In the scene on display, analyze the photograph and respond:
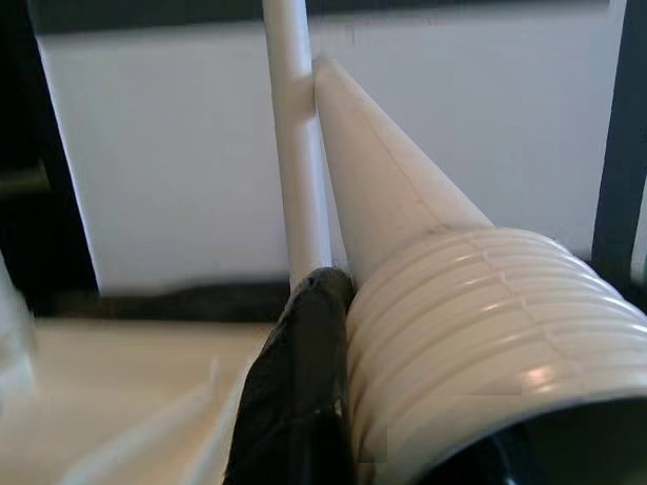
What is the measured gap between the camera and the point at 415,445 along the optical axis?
2.41 inches

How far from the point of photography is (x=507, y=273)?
64mm

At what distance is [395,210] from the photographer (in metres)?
0.080

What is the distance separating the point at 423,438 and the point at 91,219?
63.5 centimetres

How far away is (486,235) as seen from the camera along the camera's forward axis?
6.5 centimetres

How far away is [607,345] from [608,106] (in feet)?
2.012

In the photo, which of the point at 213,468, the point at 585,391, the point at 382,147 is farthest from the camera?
the point at 213,468

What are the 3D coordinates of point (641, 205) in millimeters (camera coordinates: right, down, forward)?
(436, -51, 579)

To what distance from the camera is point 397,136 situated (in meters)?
0.103

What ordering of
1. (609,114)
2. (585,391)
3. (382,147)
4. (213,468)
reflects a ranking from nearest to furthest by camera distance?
(585,391) → (382,147) → (213,468) → (609,114)

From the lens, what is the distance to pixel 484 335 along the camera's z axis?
2.52 inches

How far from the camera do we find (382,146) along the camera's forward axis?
9.8 cm

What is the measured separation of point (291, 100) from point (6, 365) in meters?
0.411

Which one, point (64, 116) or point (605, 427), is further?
point (64, 116)

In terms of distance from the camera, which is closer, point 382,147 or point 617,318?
point 617,318

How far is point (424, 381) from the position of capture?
0.064 metres

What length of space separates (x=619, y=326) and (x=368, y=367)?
0.126ft

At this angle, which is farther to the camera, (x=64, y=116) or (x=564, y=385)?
(x=64, y=116)

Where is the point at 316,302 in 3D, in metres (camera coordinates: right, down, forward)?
(-0.001, 0.010, 0.069)

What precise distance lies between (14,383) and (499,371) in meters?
0.457

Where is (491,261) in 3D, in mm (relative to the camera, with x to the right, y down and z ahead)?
(25, 3, 64)

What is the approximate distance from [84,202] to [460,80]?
53.2 centimetres

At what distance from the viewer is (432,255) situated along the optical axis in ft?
0.212
